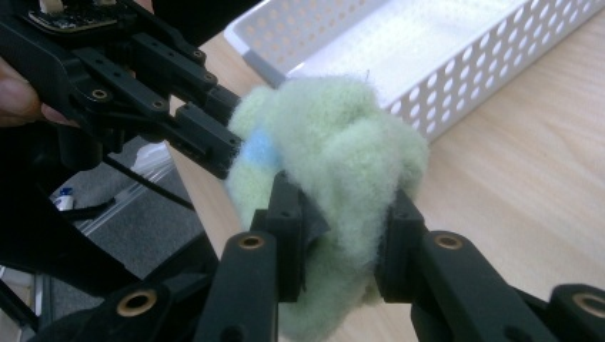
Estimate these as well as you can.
The distance from the camera to the spot at (377, 278) is 8.2 cm.
The spot at (581, 22) appears at a camera distance of 25.1 cm.
Relative to the camera, the spot at (217, 238) sits at a depth of 27.1 cm.
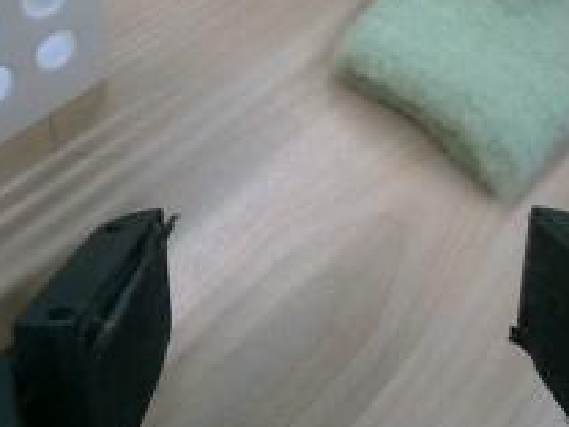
The distance from the camera to the flat sock at pixel (518, 42) is 15.3 cm.
The spot at (477, 64) appears at a camera distance of 14.9 cm.
Relative to the camera, the spot at (452, 395) sits at a depth of 12.6 cm.
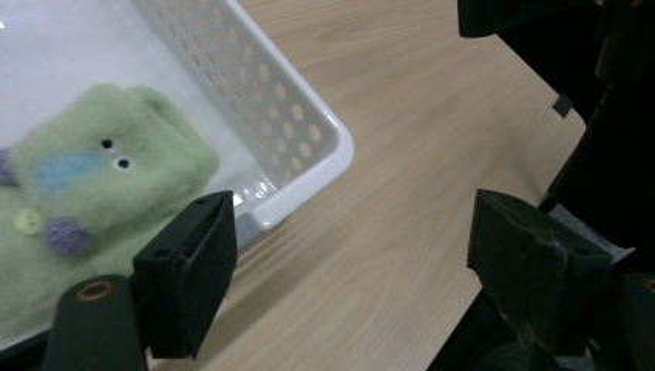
The distance from the camera to the basket at pixel (309, 122) is 17.5 cm.
The spot at (113, 17) appears at a camera distance of 24.5 cm.
Relative to the camera, the toy at pixel (101, 201) sits at a depth of 14.1 cm.
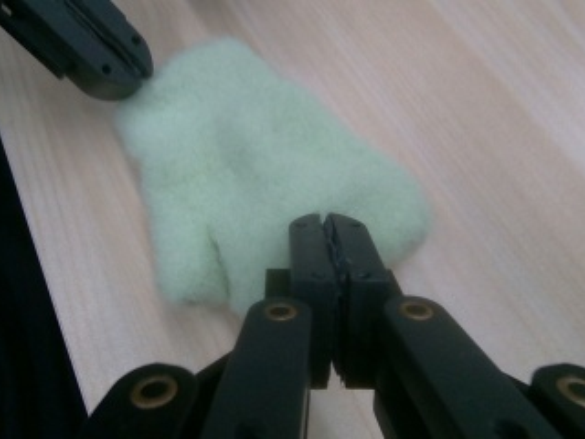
The distance from the camera to the spot at (474, 194) is 14.6 cm.
The spot at (117, 119) appears at a camera distance of 15.7 cm.
Relative to the camera, the spot at (576, 284) sits at a depth of 13.4 cm.
